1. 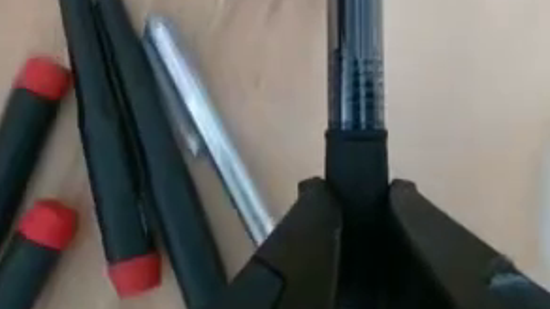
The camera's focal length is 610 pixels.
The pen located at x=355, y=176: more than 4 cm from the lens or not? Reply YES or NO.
YES
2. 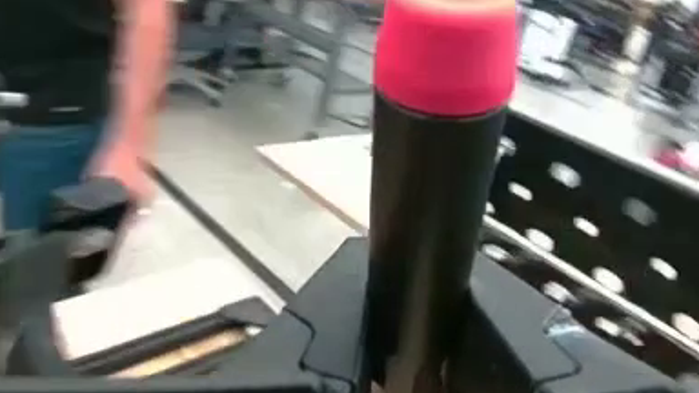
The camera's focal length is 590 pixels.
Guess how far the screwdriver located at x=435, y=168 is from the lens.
6.3 cm
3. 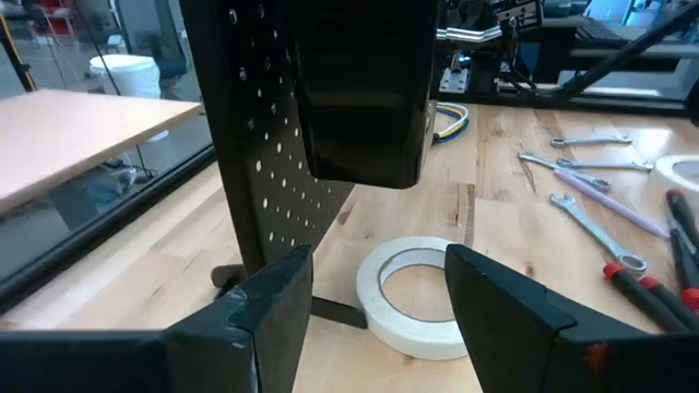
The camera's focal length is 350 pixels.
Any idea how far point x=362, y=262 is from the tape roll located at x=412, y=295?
5.0 cm
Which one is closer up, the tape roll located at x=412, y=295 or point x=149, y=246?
The tape roll located at x=412, y=295
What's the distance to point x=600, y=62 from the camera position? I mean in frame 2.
419.2 cm
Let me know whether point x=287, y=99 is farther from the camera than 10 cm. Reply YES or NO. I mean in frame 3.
YES
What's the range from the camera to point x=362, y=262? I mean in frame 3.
30.3 cm
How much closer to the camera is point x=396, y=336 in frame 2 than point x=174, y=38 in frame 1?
10.5 cm
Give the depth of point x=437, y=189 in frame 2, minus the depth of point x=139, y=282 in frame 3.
-25.1 cm
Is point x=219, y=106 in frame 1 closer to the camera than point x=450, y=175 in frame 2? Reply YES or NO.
NO
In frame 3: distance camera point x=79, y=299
30.2 cm
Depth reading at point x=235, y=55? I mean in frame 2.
395.0 cm
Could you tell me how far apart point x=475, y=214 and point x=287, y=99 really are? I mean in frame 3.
25.7 cm
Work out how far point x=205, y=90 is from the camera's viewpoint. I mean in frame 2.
371.1 cm
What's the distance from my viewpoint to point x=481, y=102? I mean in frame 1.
19.1 cm
